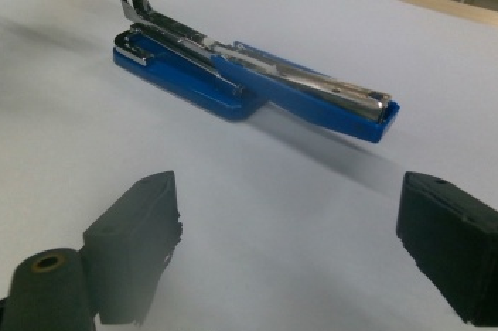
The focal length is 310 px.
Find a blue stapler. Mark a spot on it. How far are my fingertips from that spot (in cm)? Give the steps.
Where the fingertips would meet: at (284, 187), depth ≈ 11.2 cm
Blue stapler: at (228, 77), depth ≈ 19.4 cm
Ahead = object depth - fingertip depth = 19.4 - 11.2 = 8.2 cm
Right of the fingertips ≈ -2.9 cm
Down from the fingertips ≈ -6.5 cm
Distance = sqrt(ahead^2 + right^2 + down^2) = sqrt(8.2^2 + (-2.9)^2 + (-6.5)^2) = 10.9 cm
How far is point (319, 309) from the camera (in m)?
0.126
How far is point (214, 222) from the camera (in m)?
0.152
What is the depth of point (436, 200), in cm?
7.7
